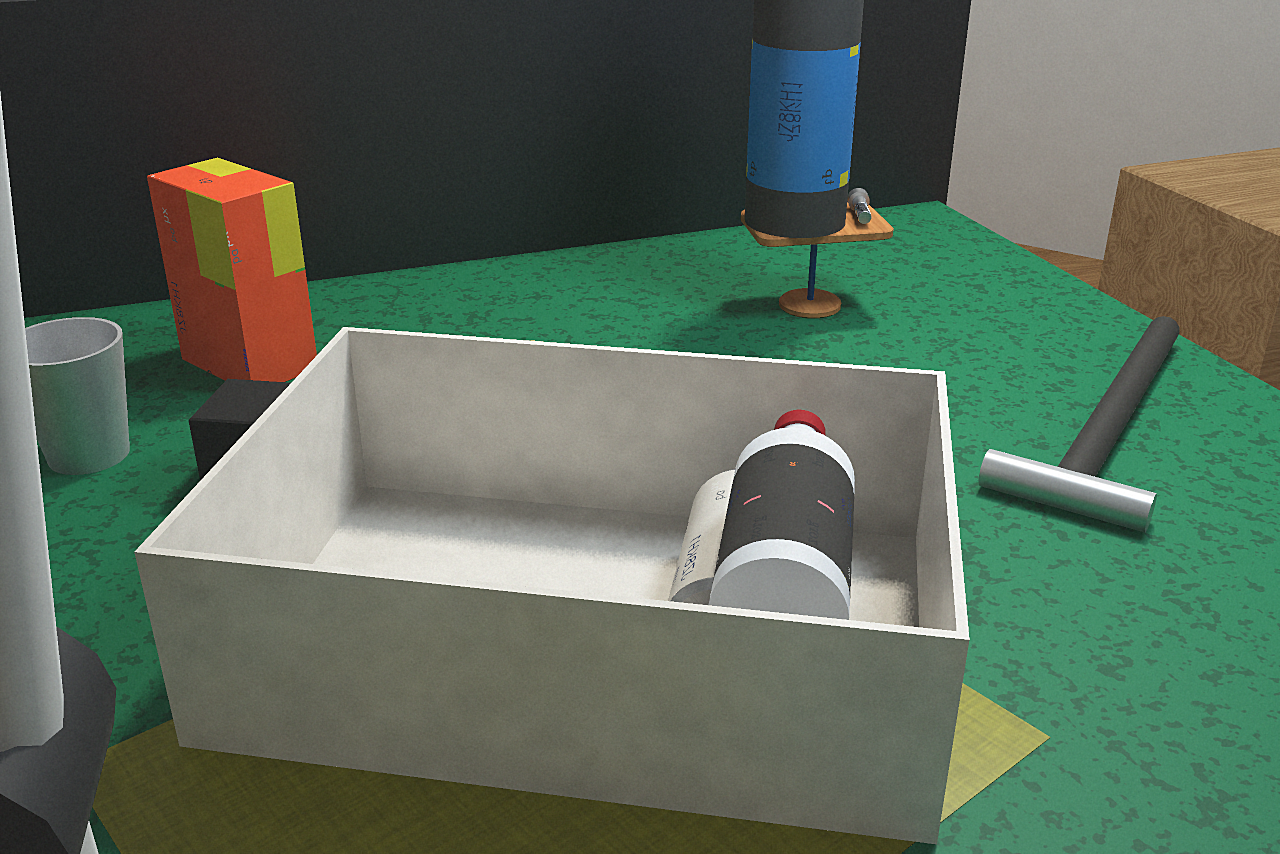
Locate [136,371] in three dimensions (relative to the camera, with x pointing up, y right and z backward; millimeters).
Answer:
(45, -412, -1026)

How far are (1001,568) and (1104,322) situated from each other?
0.421 metres

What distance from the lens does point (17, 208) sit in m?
1.078

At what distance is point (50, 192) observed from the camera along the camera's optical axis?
42.56 inches

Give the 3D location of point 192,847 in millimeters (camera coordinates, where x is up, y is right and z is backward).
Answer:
(-196, -208, -584)

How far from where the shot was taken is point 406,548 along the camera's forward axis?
0.795 metres

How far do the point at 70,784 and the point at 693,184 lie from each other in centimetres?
103.1

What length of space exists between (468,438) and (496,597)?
0.919ft

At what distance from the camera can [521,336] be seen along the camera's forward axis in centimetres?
108.6

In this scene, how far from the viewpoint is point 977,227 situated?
52.40 inches

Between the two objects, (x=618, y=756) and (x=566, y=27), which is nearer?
(x=618, y=756)

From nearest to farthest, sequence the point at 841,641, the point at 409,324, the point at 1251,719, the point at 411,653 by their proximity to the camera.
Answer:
the point at 841,641
the point at 411,653
the point at 1251,719
the point at 409,324

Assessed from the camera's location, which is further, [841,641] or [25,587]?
[841,641]

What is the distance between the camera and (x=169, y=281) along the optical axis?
1009mm

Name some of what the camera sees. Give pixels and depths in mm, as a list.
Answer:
- box [234, 270]: 939 mm
- bolt [860, 204]: 1094 mm

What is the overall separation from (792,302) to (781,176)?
134mm

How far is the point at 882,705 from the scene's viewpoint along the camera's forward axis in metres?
0.553

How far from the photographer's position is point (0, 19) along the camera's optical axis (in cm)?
100.9
